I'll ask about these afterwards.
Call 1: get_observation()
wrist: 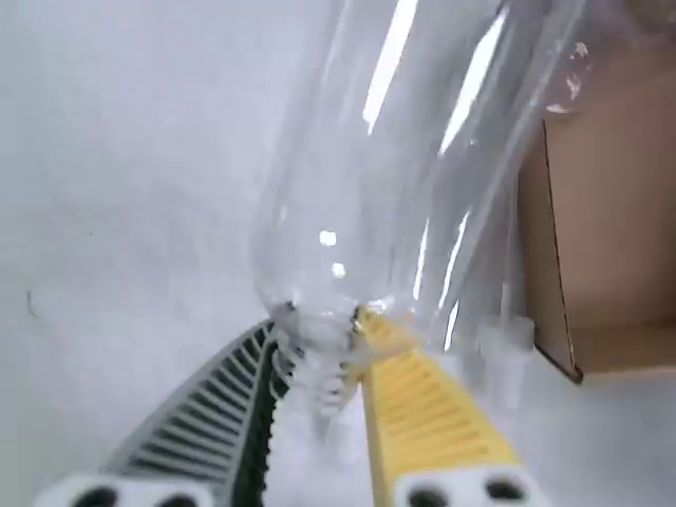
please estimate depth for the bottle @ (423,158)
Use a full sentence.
The bottle @ (423,158) sits 20.3 centimeters from the camera.

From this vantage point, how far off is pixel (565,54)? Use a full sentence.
The photo places pixel (565,54) at a depth of 20.5 centimeters.

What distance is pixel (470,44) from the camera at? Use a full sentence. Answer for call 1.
The z-distance from the camera to pixel (470,44) is 20.0 centimeters.

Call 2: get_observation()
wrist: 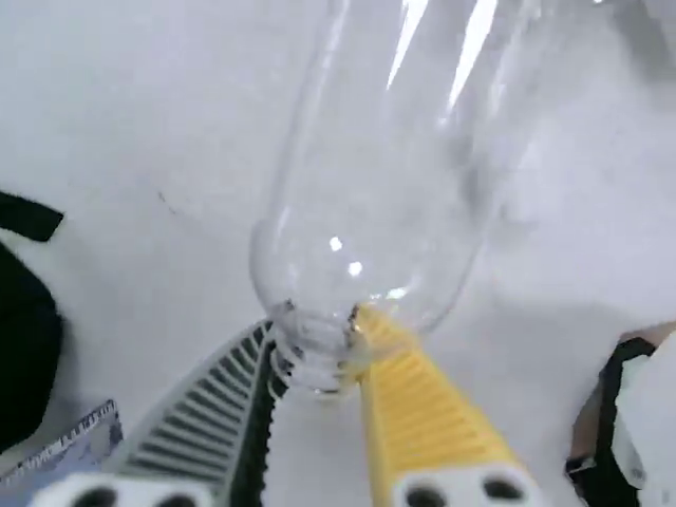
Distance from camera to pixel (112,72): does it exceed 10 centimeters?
Yes

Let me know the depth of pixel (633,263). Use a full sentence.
The distance between the lens and pixel (633,263) is 19.4 centimeters.

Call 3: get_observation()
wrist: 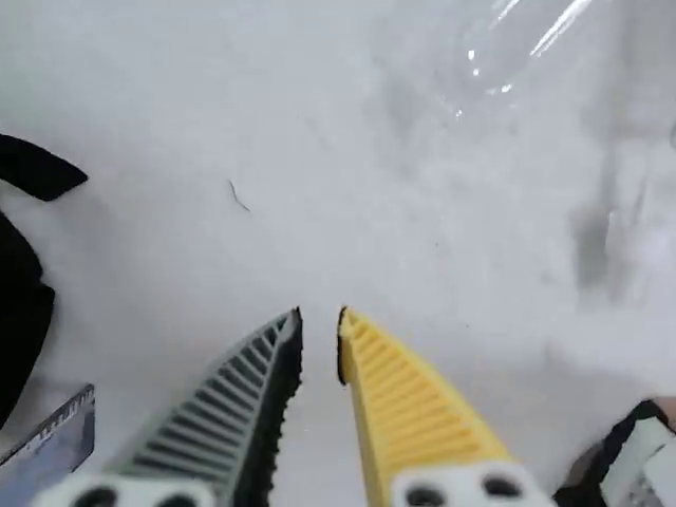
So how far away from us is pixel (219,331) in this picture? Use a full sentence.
The photo places pixel (219,331) at a depth of 23.7 centimeters.

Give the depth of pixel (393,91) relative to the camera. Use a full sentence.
The camera depth at pixel (393,91) is 19.4 centimeters.

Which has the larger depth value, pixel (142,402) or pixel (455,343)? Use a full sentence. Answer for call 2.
As for pixel (142,402) and pixel (455,343), the farther away is pixel (142,402).

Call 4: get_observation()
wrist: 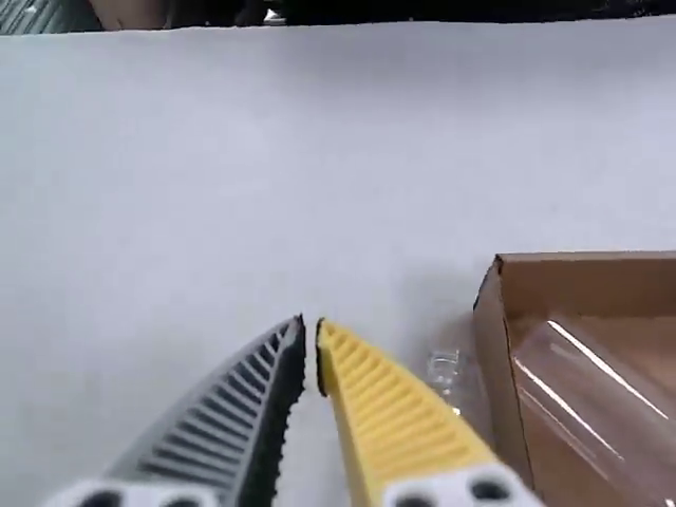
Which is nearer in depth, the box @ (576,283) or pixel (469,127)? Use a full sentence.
Of the box @ (576,283) and pixel (469,127), the camera is closer to the box @ (576,283).

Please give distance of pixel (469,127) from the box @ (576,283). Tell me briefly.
Straight-line distance, pixel (469,127) to the box @ (576,283): 14.0 centimeters.

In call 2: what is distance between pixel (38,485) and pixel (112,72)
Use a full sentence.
Pixel (112,72) lies at a distance from pixel (38,485) of about 21.3 centimeters.

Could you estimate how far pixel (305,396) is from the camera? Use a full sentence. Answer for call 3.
Measured from the camera, pixel (305,396) is 24.8 centimeters away.

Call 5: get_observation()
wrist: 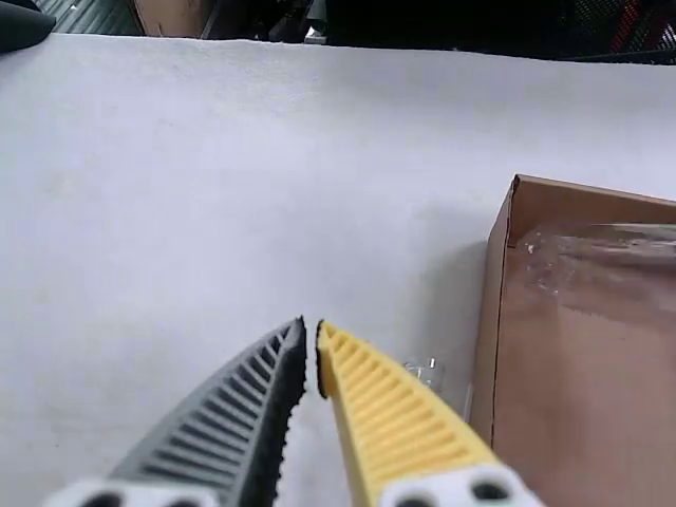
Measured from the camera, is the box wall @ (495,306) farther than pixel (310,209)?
No

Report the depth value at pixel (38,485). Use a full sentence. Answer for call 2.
From the lens, pixel (38,485) is about 24.5 centimeters away.

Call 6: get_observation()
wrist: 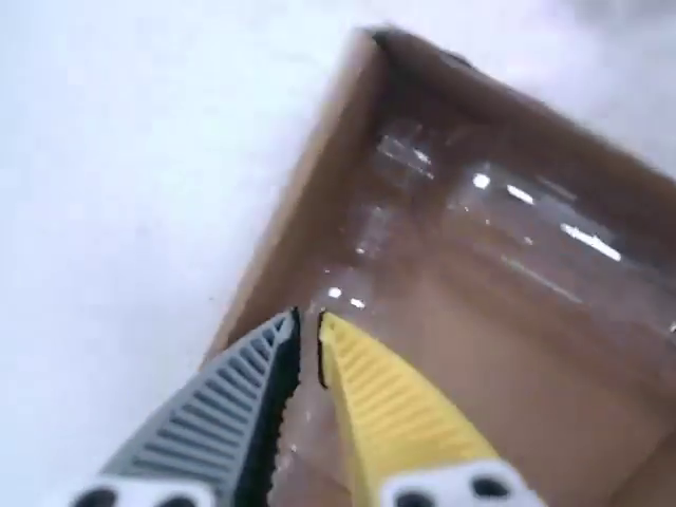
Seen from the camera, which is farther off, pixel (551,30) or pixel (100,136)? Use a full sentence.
Of pixel (551,30) and pixel (100,136), the more remote from the camera is pixel (100,136).

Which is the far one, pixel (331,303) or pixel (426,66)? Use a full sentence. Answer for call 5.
Ranking pixel (331,303) and pixel (426,66) by depth, the farther comes out as pixel (426,66).

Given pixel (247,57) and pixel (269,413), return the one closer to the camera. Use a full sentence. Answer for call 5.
Of pixel (247,57) and pixel (269,413), nearest the camera position is pixel (269,413).

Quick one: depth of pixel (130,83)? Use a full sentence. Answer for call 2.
The camera is separated from pixel (130,83) by 23.3 centimeters.

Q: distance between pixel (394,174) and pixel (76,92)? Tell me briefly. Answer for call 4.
Straight-line distance, pixel (394,174) to pixel (76,92): 23.5 centimeters.

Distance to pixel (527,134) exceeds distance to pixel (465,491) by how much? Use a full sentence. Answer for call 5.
The camera's distance to pixel (527,134) is greater than its distance to pixel (465,491) by 25.3 centimeters.

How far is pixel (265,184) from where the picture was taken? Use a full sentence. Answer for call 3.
Looking through the camera, pixel (265,184) is about 21.0 centimeters away.

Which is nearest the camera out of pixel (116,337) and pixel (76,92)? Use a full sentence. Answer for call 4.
When pixel (116,337) and pixel (76,92) are compared by distance to the camera, the closer is pixel (116,337).

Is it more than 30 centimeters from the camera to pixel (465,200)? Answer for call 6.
No

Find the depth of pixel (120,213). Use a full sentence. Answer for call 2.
The camera sees pixel (120,213) at a depth of 25.5 centimeters.

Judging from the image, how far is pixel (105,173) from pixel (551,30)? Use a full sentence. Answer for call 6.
Going straight from pixel (105,173) to pixel (551,30) covers 16.0 centimeters.

